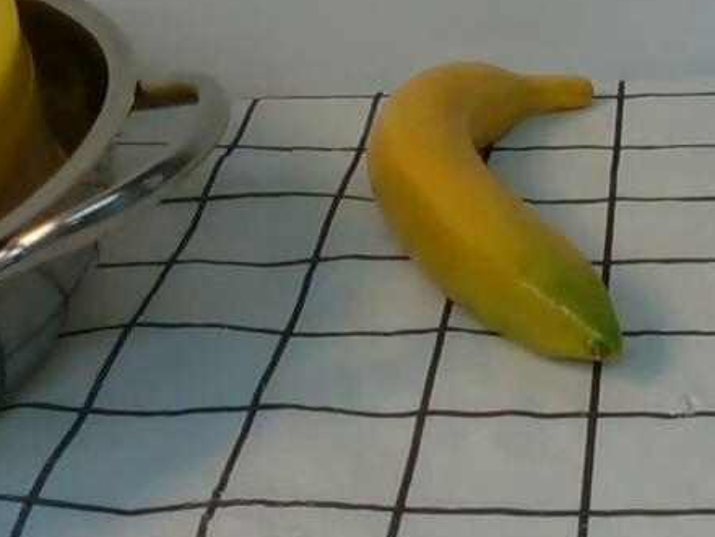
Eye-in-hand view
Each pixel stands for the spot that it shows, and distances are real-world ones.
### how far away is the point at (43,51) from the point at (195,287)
It's about 9.2 centimeters.

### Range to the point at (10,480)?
41.4 centimeters, roughly.

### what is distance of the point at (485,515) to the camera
37.4 centimeters or so.

